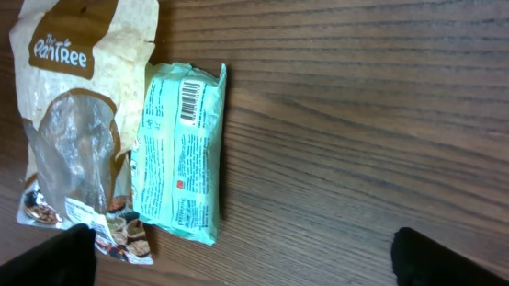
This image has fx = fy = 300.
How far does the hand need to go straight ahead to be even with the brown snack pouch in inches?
~5.5 inches
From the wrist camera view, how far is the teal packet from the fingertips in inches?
~4.9 inches
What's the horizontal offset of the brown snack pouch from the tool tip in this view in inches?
4.7 inches to the left
